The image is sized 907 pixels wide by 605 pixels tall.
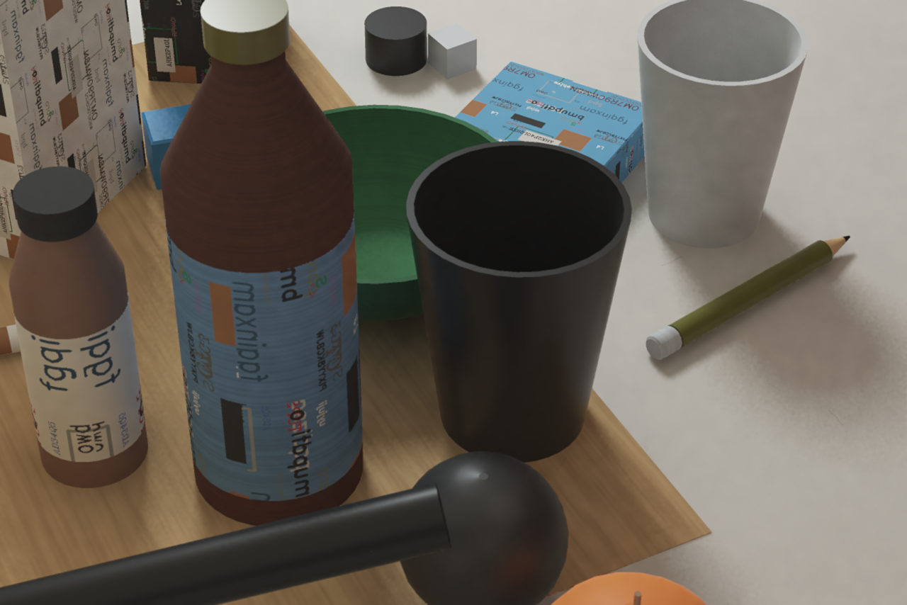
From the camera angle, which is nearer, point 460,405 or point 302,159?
point 302,159

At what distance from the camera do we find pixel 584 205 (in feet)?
2.634

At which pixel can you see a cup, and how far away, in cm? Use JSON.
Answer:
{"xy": [516, 322], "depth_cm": 75.4}

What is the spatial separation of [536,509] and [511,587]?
0.098 ft

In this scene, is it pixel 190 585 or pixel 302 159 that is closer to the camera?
pixel 190 585

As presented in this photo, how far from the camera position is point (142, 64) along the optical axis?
1048 mm

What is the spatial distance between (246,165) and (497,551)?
165mm

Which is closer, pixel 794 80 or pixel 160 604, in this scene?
pixel 160 604

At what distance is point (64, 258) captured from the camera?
0.738 meters

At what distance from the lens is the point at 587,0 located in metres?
1.100

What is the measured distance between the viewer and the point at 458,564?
0.710m

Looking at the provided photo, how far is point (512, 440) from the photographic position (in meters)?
0.807

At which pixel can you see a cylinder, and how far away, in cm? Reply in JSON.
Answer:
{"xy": [395, 40], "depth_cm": 102.6}

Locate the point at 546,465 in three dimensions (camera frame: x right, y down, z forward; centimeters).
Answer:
(3.9, 6.7, 81.6)

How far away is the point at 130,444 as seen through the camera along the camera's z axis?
802 mm

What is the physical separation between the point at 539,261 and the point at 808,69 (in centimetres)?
28.6

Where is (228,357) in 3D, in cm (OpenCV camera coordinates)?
(-8.4, 2.0, 73.3)

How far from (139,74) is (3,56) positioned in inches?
8.01

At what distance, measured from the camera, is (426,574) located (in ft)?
2.355
